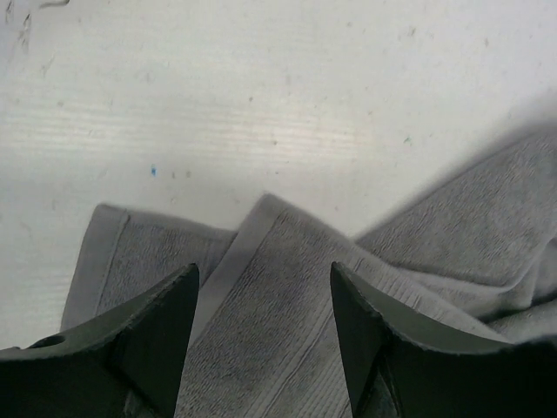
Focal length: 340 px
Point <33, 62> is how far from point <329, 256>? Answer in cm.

18.5

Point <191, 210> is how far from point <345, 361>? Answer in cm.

11.6

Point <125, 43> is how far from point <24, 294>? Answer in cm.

13.9

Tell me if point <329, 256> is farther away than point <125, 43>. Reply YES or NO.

YES

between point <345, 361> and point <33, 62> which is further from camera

point <33, 62>

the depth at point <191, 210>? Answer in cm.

19.1

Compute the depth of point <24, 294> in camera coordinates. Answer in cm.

17.3

